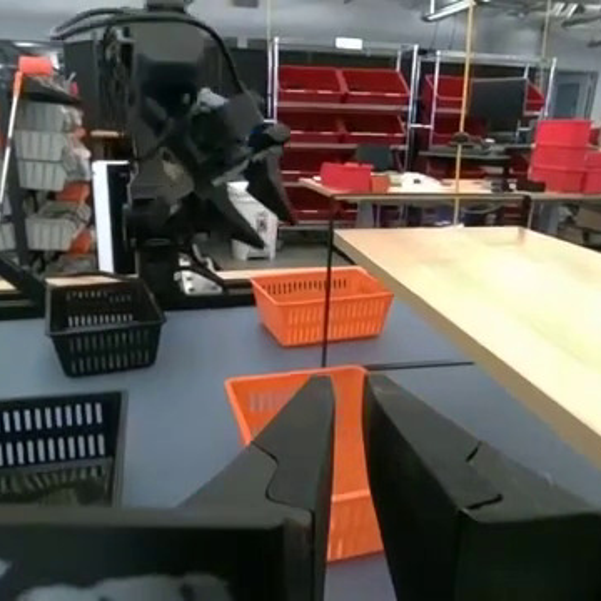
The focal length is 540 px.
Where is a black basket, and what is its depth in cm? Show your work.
Location: (107, 353)
Edges: (47, 332), (162, 324)
Apparent size = √((162 − 47)² + (332 − 324)²) = 115 px
Real size ≈ 9.9 cm
Depth = focal length × real size / apparent size = 540 × 9.9 / 115 = 46.5 cm
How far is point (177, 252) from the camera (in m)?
0.678
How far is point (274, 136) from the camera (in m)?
0.537
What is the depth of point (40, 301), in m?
0.637
